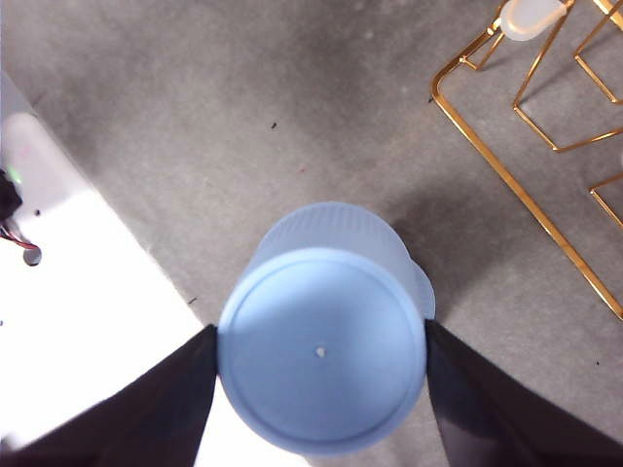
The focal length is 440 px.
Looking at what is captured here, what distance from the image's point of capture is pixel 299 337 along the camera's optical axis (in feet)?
0.38

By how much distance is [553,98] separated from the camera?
1.035 feet

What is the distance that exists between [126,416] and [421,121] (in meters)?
0.30

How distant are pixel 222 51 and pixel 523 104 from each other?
0.770ft

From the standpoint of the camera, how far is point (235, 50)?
35.4 centimetres

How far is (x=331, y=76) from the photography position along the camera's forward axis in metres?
0.34

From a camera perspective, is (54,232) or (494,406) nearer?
(494,406)

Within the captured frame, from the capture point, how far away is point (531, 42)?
317mm

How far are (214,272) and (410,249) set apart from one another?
0.16m

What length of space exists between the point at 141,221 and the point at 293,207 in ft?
0.43

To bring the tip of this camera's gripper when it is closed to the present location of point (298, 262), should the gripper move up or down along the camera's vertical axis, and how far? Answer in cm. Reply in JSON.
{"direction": "up", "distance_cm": 2.2}

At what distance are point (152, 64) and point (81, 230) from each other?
0.15 m

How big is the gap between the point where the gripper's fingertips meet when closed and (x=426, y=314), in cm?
21.6

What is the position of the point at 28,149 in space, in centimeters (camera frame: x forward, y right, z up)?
(38.8, -25.6, 7.3)

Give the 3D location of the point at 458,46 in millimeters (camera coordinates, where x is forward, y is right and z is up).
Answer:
(325, 103, 137)

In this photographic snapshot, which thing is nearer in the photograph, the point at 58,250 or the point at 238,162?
the point at 238,162

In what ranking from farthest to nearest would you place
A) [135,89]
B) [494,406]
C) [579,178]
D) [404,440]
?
[135,89] → [404,440] → [579,178] → [494,406]

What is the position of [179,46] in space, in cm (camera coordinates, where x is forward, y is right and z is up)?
(36.1, -11.5, 15.3)

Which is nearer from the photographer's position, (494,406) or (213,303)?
(494,406)

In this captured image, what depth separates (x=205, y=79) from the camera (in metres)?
0.36

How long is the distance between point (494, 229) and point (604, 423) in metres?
0.16

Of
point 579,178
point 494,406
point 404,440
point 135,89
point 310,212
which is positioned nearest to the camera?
point 494,406

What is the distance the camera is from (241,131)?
355 millimetres

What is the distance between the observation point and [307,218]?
0.13 m

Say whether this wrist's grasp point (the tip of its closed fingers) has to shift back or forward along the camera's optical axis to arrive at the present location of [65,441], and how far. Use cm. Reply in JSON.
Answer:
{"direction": "back", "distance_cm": 5.3}

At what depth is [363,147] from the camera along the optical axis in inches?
13.36

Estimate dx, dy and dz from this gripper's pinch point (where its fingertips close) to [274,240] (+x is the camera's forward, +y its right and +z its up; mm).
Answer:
(3, -14, 27)
